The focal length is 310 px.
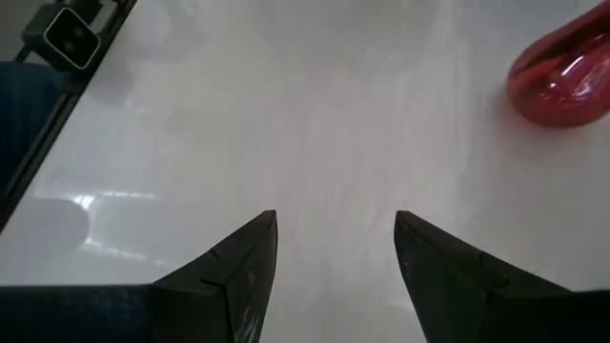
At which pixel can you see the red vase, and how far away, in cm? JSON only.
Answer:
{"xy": [558, 81], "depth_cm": 20.0}

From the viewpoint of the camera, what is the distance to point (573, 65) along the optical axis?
0.630 feet

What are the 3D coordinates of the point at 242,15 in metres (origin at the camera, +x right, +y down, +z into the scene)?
(-0.071, -0.166, 0.322)

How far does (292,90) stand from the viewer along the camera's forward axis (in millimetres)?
276

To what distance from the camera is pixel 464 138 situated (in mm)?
237

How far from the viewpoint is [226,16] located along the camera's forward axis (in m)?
0.325

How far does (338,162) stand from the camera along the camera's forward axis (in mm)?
242

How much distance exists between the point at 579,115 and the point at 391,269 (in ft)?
0.532

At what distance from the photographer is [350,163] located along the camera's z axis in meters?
0.241

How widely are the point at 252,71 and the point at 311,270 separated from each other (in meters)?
0.188

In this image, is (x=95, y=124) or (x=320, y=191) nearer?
(x=320, y=191)

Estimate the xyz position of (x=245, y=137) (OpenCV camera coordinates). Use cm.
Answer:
(-5.5, -3.0, 26.2)

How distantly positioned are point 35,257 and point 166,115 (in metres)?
0.153

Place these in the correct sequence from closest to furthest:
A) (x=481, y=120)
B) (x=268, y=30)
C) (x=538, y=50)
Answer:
(x=538, y=50)
(x=481, y=120)
(x=268, y=30)

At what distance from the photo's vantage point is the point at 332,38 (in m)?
0.294

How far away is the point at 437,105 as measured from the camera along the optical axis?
25.2 cm

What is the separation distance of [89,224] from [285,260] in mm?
167

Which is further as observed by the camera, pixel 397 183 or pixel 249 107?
pixel 249 107
